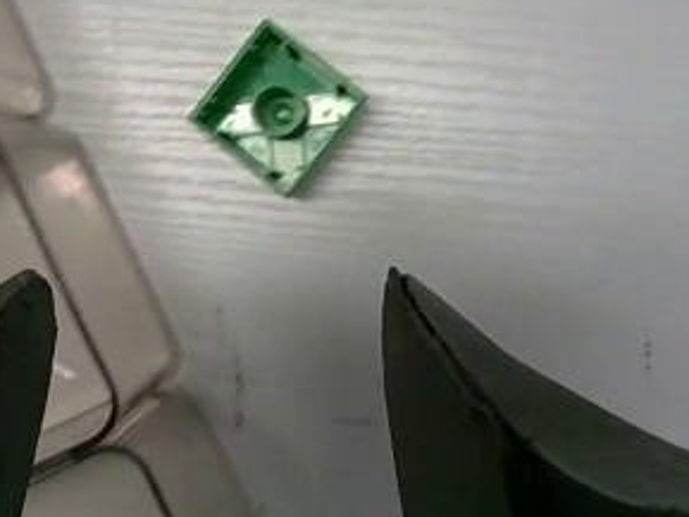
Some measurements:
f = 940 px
Prompt: Would the flat square green plate @ (280, 106) be more than 20in from the camera in this shot? Write 1 for yes and 0 for no.
Response: 0

Prompt: Checking: how far is the flat square green plate @ (280, 106) from the spot at pixel (5, 265)?
Response: About 3.5in apart.

Prompt: depth of the spot at pixel (51, 179)
Response: Depth: 9.8in.

